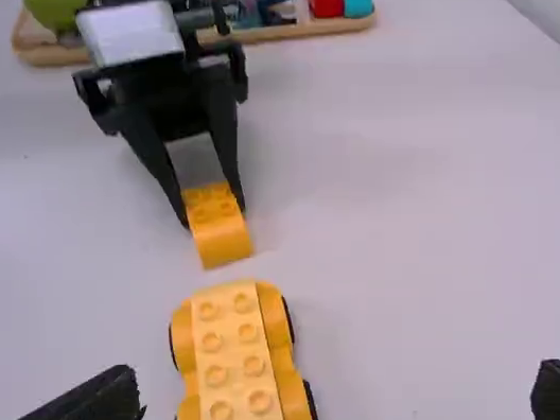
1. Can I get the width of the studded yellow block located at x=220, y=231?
Looks like 3.1 centimeters.
